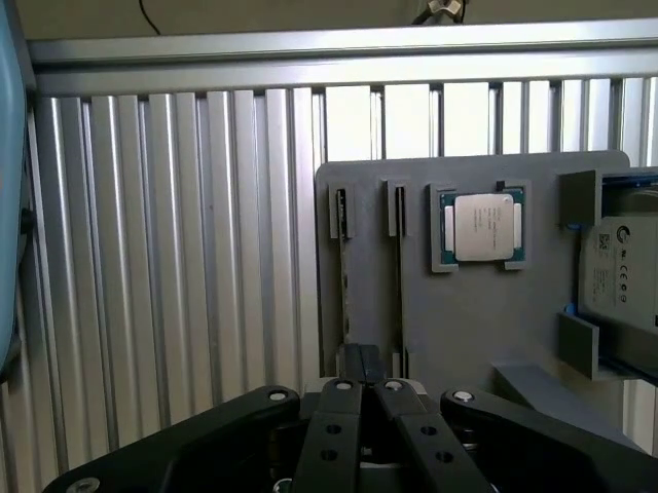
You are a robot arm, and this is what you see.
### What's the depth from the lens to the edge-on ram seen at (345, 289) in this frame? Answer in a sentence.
Looking through the camera, the edge-on ram seen at (345, 289) is about 27.3 cm away.

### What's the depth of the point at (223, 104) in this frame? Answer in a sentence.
Looking through the camera, the point at (223, 104) is about 27.6 cm away.

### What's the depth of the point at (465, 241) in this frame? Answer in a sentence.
Looking through the camera, the point at (465, 241) is about 25.9 cm away.

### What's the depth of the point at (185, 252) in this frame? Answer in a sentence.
Looking through the camera, the point at (185, 252) is about 28.5 cm away.

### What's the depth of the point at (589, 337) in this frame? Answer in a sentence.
Looking through the camera, the point at (589, 337) is about 24.0 cm away.

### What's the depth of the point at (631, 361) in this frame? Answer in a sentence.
Looking through the camera, the point at (631, 361) is about 22.3 cm away.

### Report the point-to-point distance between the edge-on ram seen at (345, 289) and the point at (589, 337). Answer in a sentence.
The distance from the edge-on ram seen at (345, 289) to the point at (589, 337) is 15.1 cm.

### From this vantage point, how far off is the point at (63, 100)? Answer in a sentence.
The range from the camera to the point at (63, 100) is 27.8 cm.

